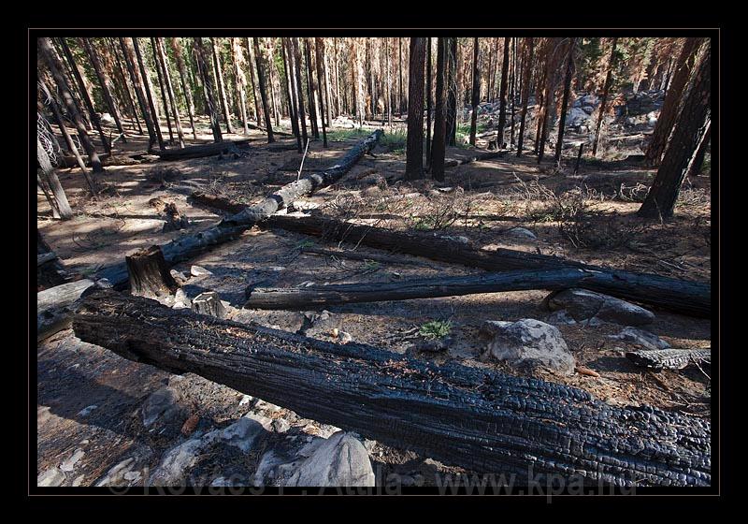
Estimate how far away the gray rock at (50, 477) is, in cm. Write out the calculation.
Edge pixels: (37, 477), (66, 476)
Actual span ≈ 20.0 cm
Span in pixels = √((66 - 37)² + (477 - 476)²) = 29 px
Focal length ≈ 330 px
Distance = focal length × actual span / span in pixels = 330 × 20.0 / 29 = 227.6 cm
